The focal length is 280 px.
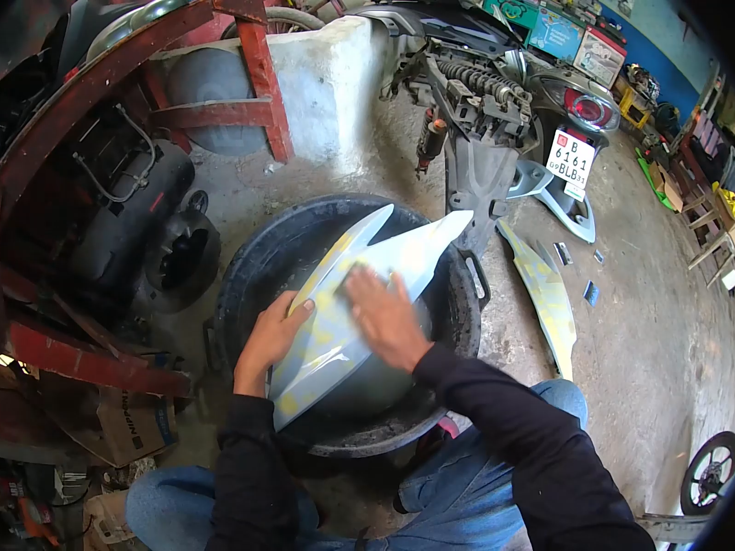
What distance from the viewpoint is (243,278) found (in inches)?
19.67

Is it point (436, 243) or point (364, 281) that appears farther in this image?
point (436, 243)

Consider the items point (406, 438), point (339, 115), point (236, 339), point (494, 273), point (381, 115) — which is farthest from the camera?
point (381, 115)

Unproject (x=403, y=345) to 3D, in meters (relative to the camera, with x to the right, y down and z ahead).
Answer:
(0.049, 0.091, 0.363)

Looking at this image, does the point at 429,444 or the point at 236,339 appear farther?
the point at 429,444

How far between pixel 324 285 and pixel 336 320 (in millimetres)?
56

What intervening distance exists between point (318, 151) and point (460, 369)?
784 millimetres

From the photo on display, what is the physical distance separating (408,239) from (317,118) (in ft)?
1.711

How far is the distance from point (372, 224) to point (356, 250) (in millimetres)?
64

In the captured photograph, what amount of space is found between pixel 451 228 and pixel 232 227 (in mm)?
664

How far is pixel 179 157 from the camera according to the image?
0.647 meters

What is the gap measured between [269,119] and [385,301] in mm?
624

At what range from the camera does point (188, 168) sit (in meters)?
0.697

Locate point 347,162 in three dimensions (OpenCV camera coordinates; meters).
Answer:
(-0.062, -0.371, 0.877)

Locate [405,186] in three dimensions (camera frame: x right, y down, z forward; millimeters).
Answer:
(132, -299, 913)

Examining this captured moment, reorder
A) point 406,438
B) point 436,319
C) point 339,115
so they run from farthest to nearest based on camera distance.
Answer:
point 339,115
point 436,319
point 406,438

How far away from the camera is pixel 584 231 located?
0.812m

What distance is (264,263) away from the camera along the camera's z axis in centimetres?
53.3

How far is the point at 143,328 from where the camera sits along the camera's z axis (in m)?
0.652

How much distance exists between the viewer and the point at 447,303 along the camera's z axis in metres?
0.547

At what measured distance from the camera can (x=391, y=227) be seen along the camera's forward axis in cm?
52.6

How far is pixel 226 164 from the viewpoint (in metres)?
0.911

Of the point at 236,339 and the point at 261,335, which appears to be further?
the point at 236,339
